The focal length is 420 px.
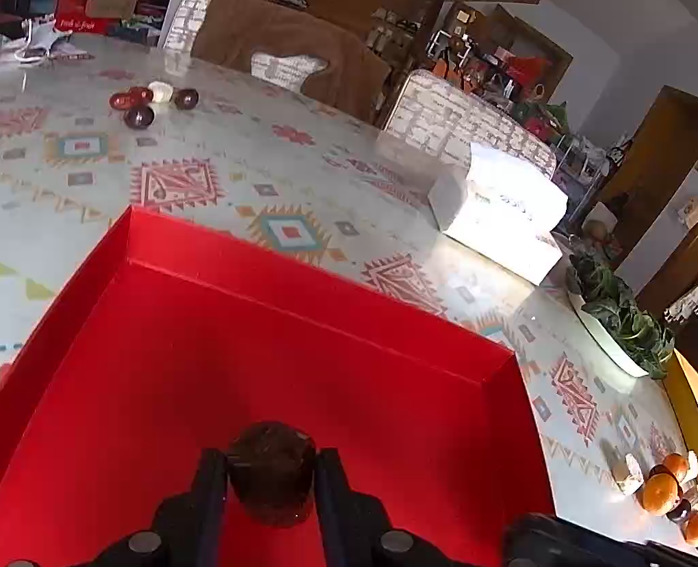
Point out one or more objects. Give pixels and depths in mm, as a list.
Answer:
- tissue box (499, 211): 400 mm
- dark brown round fruit (273, 479): 101 mm
- shallow red box (273, 362): 193 mm

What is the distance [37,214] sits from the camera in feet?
0.650

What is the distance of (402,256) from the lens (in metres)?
0.341

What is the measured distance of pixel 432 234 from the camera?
0.408 metres

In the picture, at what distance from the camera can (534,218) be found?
430 mm

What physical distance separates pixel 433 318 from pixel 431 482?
0.283 ft

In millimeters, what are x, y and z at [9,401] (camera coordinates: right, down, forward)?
(-108, 35, 99)

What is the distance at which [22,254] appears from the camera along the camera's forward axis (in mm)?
173

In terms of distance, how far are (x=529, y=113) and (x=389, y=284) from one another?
284.2cm

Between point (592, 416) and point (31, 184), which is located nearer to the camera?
point (31, 184)

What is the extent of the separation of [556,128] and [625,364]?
2716 mm

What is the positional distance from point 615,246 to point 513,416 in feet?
11.854

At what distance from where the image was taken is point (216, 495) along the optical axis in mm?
87

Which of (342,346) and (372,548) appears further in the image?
(342,346)

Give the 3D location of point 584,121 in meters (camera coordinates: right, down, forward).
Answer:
(2.808, -1.967, 4.119)

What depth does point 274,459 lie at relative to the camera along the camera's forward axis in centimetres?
10.3

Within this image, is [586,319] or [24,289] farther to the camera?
[586,319]

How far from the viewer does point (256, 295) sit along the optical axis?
216 millimetres
